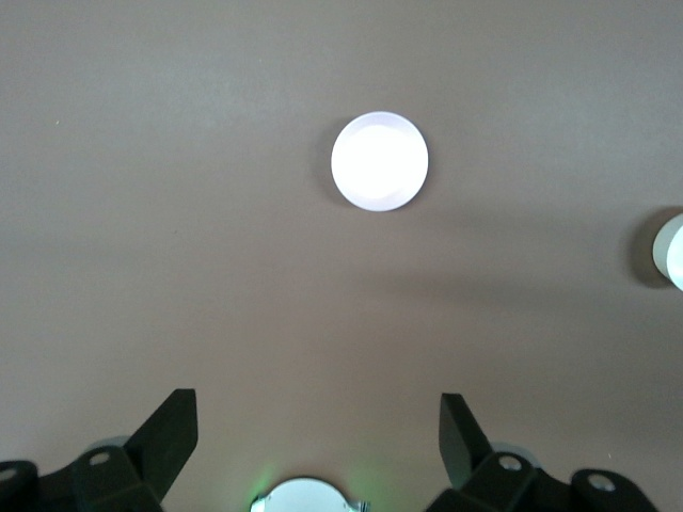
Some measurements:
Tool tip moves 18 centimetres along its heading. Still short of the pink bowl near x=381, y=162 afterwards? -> yes
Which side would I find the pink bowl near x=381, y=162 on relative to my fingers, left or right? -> right
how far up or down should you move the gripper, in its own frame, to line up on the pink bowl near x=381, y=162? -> up by 15.7 centimetres
